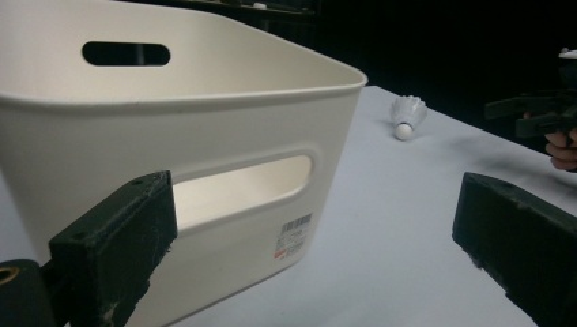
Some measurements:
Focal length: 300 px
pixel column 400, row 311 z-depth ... 21 centimeters
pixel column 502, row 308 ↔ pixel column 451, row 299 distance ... 4 centimeters
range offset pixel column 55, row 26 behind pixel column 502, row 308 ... 3 centimeters
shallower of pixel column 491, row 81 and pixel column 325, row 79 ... pixel column 325, row 79
